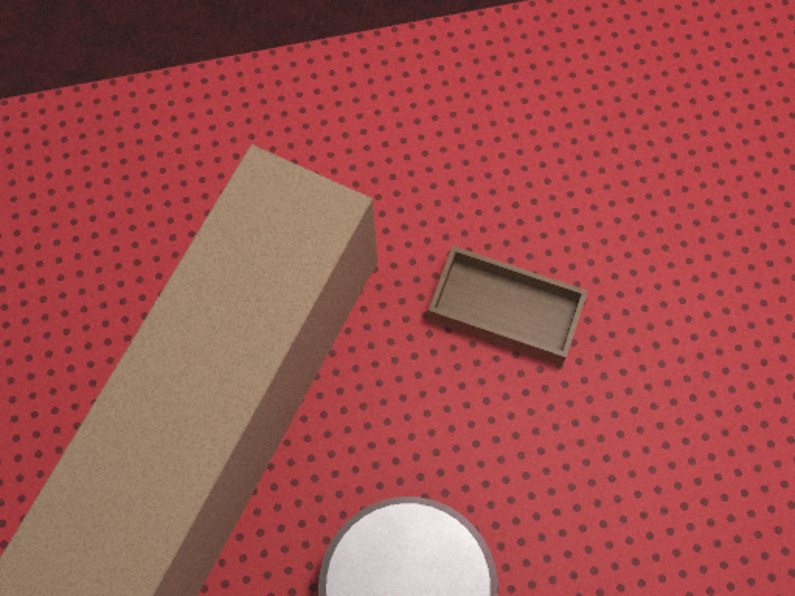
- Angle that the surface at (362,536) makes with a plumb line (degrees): 90 deg
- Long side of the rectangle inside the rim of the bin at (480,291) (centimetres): 7.1cm
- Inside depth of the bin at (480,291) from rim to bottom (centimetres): 1.4cm
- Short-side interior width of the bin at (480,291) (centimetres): 3.4cm
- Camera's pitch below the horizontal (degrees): 70 deg
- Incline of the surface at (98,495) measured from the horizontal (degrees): 0 deg
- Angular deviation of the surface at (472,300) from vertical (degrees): 90 deg
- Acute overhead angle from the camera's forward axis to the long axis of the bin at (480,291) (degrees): 68 deg
